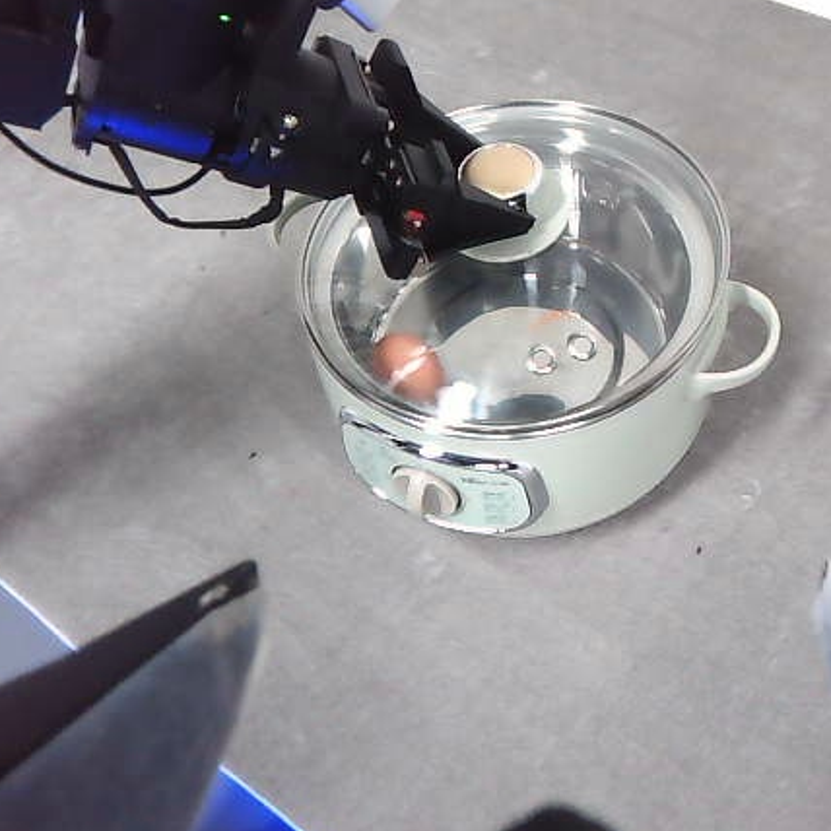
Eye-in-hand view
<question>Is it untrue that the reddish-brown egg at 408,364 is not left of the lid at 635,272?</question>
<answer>Yes.</answer>
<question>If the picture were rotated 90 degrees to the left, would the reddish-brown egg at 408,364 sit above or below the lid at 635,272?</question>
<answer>Below.</answer>
